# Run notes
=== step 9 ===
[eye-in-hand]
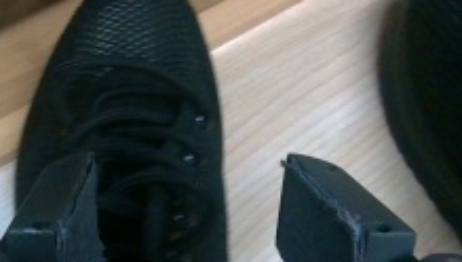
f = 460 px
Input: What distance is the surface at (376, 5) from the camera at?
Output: Around 12.4 in.
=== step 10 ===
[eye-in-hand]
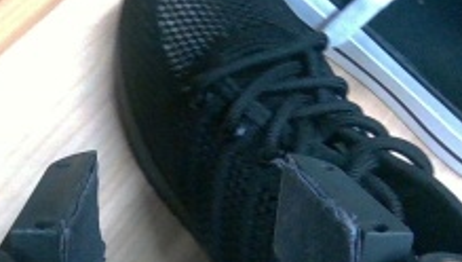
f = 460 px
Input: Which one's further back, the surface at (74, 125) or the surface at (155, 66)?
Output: The surface at (74, 125) sits farther back.
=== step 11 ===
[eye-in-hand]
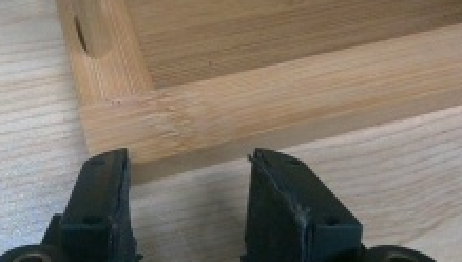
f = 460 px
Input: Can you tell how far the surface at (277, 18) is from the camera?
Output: I'd say 5.8 in.
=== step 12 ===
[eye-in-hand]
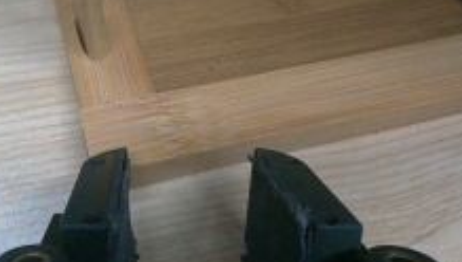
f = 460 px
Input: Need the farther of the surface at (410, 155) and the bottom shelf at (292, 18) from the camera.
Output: The bottom shelf at (292, 18) lies farther out.
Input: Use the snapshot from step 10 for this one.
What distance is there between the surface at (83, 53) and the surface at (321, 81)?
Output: I'd say 5.5 in.
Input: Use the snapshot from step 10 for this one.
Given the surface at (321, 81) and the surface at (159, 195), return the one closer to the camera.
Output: The surface at (321, 81) sits closer.
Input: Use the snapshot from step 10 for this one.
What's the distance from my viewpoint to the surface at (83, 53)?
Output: Roughly 9.8 in from the viewpoint.
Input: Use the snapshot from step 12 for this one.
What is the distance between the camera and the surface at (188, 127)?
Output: Around 4.6 in.
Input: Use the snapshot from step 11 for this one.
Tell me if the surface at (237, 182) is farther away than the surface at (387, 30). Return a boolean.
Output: False
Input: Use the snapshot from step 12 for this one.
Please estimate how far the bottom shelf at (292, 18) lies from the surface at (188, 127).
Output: About 2.3 in, straight-line.
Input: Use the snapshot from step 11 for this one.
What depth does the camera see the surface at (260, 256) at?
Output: I'd say 3.4 in.
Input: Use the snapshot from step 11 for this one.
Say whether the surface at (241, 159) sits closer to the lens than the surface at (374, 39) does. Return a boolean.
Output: True
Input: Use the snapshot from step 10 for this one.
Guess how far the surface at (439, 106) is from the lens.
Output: Estimated at 9.7 in.
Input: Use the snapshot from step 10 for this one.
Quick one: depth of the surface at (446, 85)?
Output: Roughly 9.6 in.
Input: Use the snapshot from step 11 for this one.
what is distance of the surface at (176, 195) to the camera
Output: Around 4.5 in.
